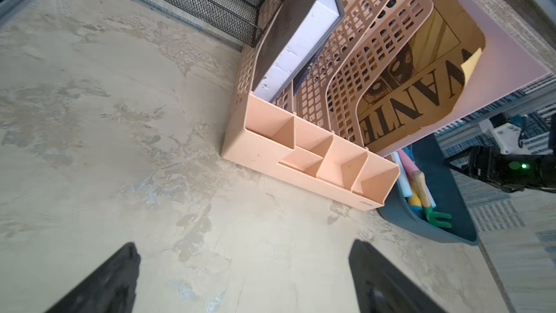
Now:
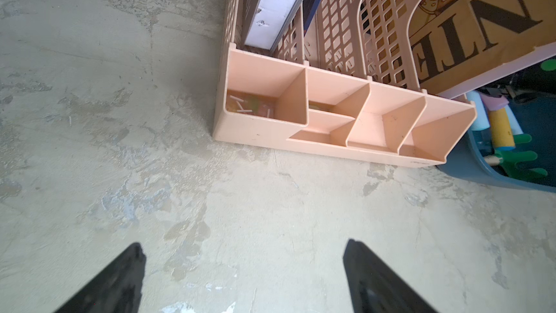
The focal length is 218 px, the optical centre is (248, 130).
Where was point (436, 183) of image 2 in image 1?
[380, 227]
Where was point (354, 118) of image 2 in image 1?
[322, 157]
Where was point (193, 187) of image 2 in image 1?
[202, 189]
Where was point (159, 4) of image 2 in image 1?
[193, 59]
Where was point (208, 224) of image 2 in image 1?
[210, 220]
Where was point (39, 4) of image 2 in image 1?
[111, 40]
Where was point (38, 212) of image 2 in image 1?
[82, 182]
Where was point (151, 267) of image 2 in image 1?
[163, 245]
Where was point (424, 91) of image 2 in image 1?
[366, 148]
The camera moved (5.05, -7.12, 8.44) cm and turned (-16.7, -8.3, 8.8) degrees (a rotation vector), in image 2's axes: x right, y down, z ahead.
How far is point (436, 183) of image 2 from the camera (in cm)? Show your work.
Same point in image 1: (380, 227)
Lens distortion: small, but non-square pixels can throw off triangulation
Estimated depth ≈ 34.6 cm
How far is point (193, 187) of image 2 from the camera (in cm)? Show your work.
Same point in image 1: (202, 189)
Lens distortion: small
Without the rotation = (202, 189) rotated by (16.7, 8.3, -8.8) degrees = (240, 127)
Shift in y = 127 - 187 = -60 px
Pixels from centre = 127 - 130 = -3 px
Depth = (focal length · move down - pixels from centre · move ahead) / shift = (218 · (-7.12) - (-3) · 8.44) / (-60) = (-1552.16 - (-25.32)) / (-60) = -1526.84 / (-60) = 25.4 cm
